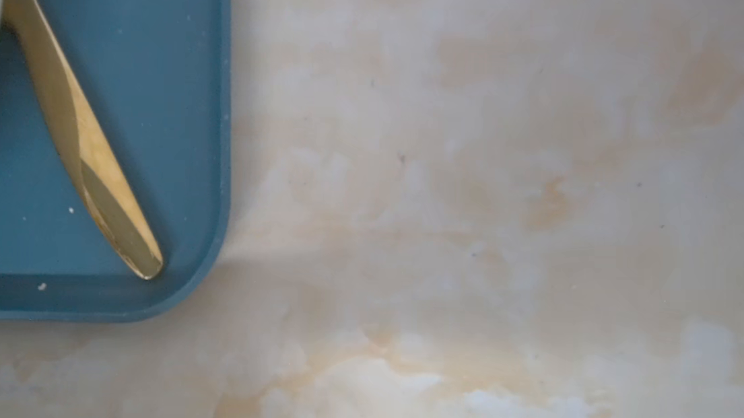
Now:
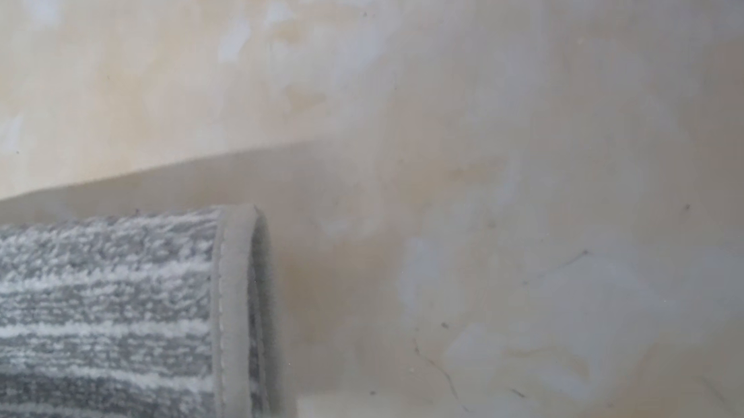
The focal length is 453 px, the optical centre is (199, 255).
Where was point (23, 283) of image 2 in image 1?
out of view
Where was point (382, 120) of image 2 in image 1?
out of view
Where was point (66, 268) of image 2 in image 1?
out of view
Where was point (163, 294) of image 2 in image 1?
out of view
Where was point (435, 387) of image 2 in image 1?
out of view
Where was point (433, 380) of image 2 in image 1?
out of view
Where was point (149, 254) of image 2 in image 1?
out of view
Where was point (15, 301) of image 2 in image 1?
out of view
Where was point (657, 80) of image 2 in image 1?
out of view
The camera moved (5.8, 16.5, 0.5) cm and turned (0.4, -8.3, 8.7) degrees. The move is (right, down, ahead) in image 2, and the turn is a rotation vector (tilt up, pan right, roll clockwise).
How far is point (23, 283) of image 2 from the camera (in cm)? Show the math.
In image 1: out of view, so can't triangulate
Depth ≈ 14.4 cm
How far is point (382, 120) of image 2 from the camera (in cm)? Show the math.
In image 1: out of view, so can't triangulate
Depth ≈ 12.1 cm
